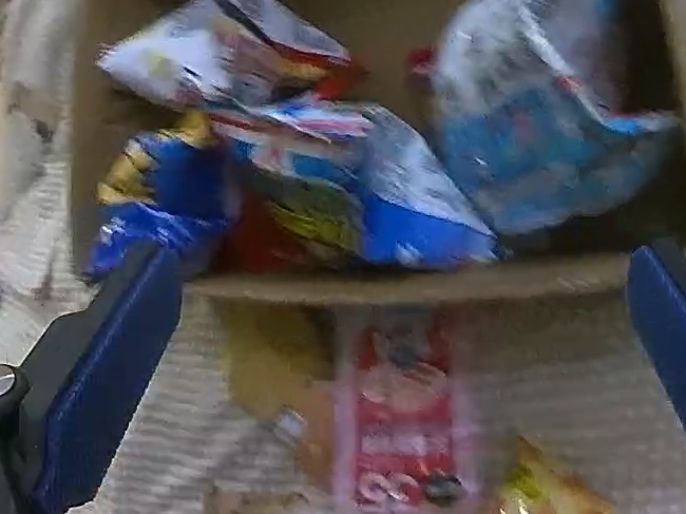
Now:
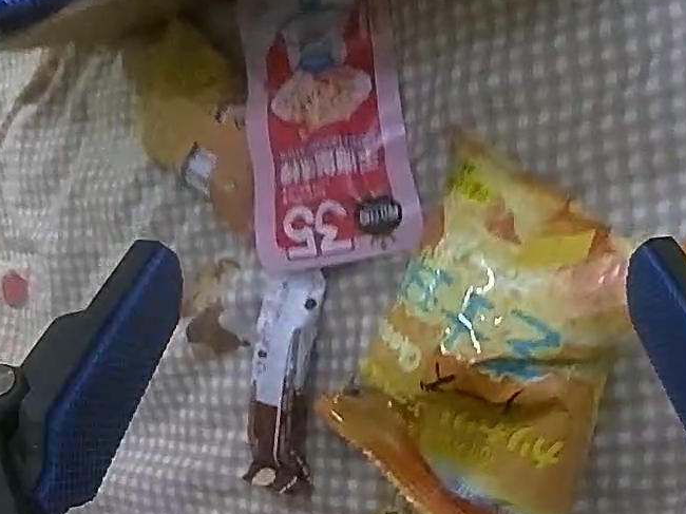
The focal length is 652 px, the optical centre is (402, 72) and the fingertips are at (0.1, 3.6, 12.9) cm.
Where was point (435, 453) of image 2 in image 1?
out of view
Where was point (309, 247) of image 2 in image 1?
[381, 506]
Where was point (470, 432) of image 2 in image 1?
out of view
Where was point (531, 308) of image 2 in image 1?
out of view
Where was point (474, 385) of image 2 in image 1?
out of view
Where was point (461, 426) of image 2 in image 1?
out of view
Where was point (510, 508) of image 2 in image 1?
out of view
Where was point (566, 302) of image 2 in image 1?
out of view
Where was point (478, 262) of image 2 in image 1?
out of view
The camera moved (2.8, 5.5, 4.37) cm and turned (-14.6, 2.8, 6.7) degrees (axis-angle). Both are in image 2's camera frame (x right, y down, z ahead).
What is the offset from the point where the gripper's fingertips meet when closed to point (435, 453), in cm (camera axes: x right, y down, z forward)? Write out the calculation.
In image 1: out of view, so can't triangulate
Depth ≈ 14.6 cm
Right of the camera ≈ 0.8 cm
Down from the camera ≈ 9.7 cm
Offset = (right, down, depth) - fingertips = (0.8, 9.7, 14.6) - (0.1, 3.6, 12.9) = (0.7, 6.1, 1.7) cm
Would closing now pinch that exact spot? no
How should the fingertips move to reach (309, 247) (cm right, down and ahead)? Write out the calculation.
In image 1: (381, 506)
Lens distortion: too large to triangulate
Depth ≈ 21.2 cm
Right of the camera ≈ -3.1 cm
Down from the camera ≈ 5.9 cm
Offset = (right, down, depth) - fingertips = (-3.1, 5.9, 21.2) - (0.1, 3.6, 12.9) = (-3.2, 2.3, 8.3) cm
Would closing now pinch that exact spot? no
